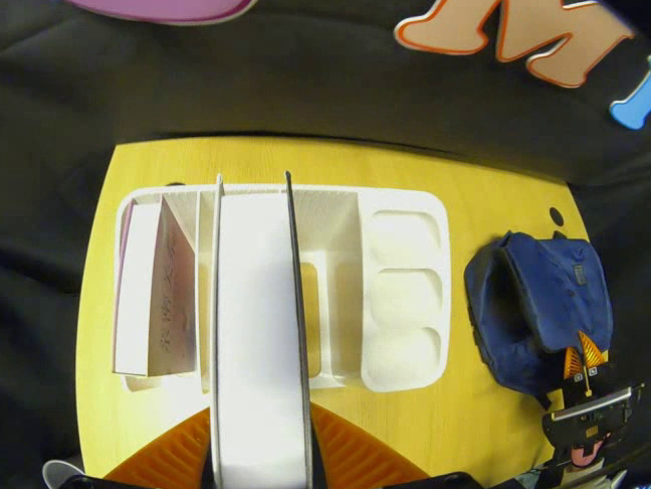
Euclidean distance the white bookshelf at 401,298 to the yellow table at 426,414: 24.5 cm
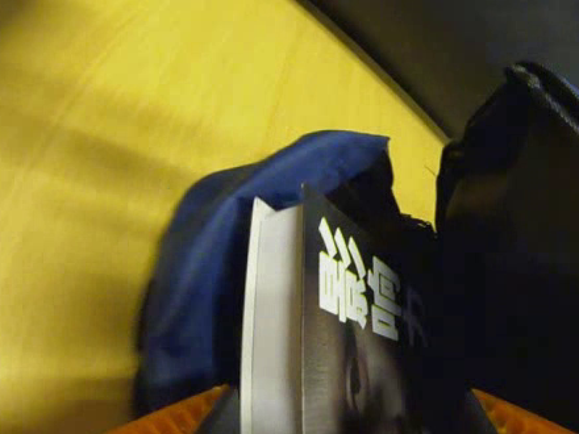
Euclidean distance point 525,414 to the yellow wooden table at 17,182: 21.4 cm
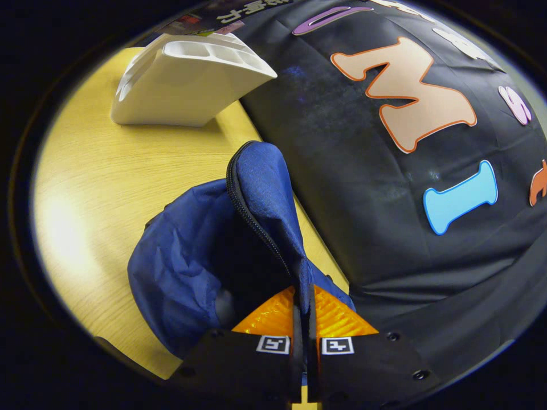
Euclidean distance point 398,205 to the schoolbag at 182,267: 50.9 cm
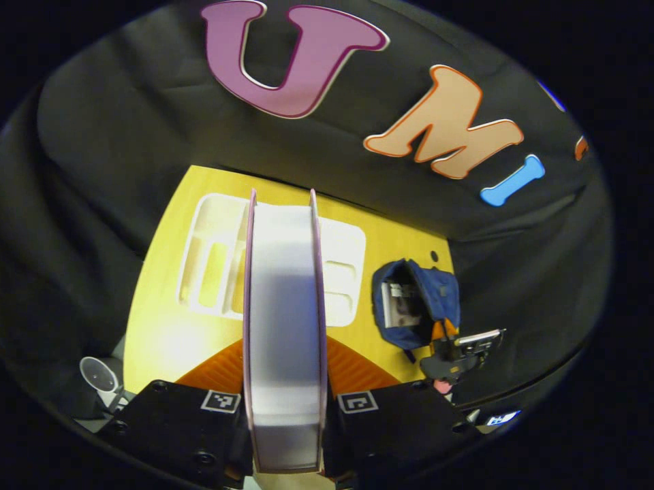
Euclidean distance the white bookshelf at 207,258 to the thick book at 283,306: 44.1 cm
